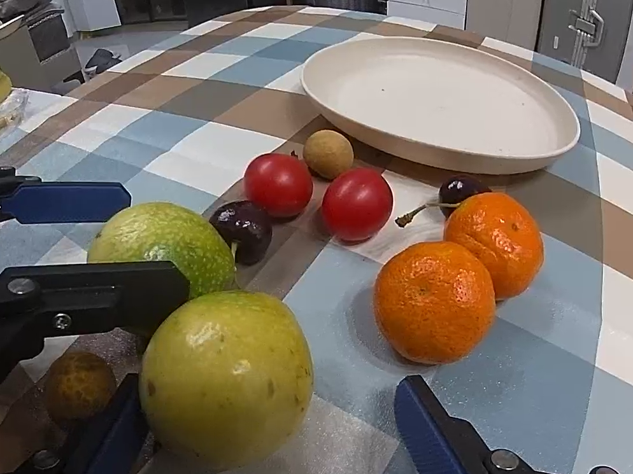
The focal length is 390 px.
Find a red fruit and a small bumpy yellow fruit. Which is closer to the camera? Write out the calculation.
Red fruit: at (358, 199), depth ~ 17.7 cm
Small bumpy yellow fruit: at (327, 151), depth ~ 21.8 cm
Depths: 17.7 < 21.8
Answer: red fruit
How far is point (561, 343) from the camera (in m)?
0.149
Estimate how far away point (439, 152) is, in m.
0.202
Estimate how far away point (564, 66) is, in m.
0.378
